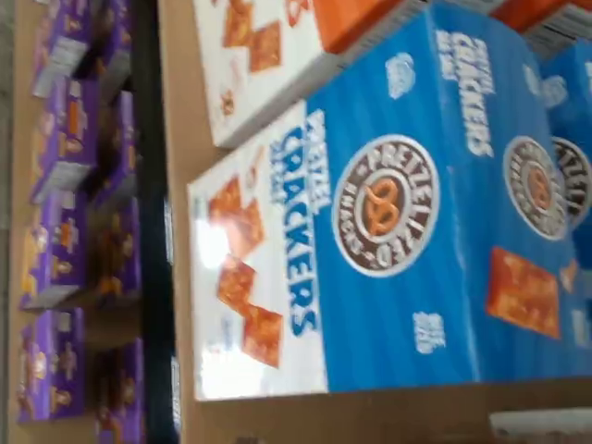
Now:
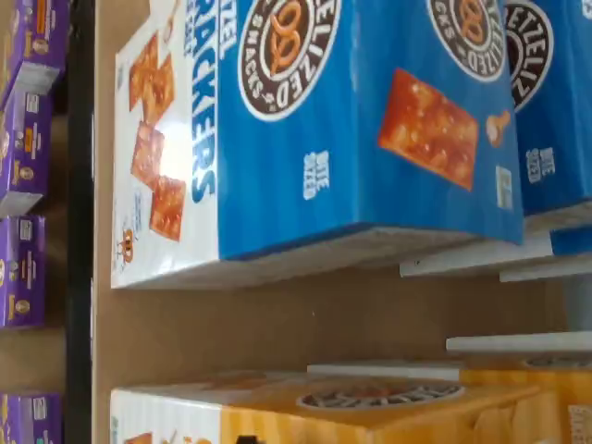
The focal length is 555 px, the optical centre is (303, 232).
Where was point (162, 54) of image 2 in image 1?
[246, 196]
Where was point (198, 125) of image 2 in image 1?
[293, 267]
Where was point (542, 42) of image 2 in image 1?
[582, 176]
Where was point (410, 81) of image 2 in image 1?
[504, 256]
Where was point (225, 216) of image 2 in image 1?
[331, 354]
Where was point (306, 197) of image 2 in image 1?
[421, 351]
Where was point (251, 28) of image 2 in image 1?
[345, 193]
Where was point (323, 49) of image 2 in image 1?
[423, 225]
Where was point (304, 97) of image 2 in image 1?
[409, 263]
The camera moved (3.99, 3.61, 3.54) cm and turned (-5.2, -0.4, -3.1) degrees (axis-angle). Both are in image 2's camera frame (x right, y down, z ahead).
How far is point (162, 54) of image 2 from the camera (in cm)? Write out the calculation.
Match in image 1: (246, 196)
Lens distortion: small
With the camera's turn undone = (246, 196) rotated by (5.2, 0.4, 3.1) degrees = (253, 142)
Disparity in x = 253 - 162 = 91 px
Pixels from centre = 253 - 303 = -50 px
Depth = (focal length * move right - pixels from centre * move ahead) / disparity = (555 * 3.99 - (-50) * 3.54) / 91 = (2214.45 - (-177)) / 91 = 2391.45 / 91 = 26.3 cm
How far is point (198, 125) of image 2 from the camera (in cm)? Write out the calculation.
Match in image 1: (293, 267)
Lens distortion: small
With the camera's turn undone = (293, 267) rotated by (5.2, 0.4, 3.1) degrees = (296, 216)
Disparity in x = 296 - 198 = 98 px
Pixels from centre = 296 - 303 = -7 px
Depth = (focal length * move right - pixels from centre * move ahead) / disparity = (555 * 3.99 - (-7) * 3.54) / 98 = (2214.45 - (-24.78)) / 98 = 2239.23 / 98 = 22.8 cm
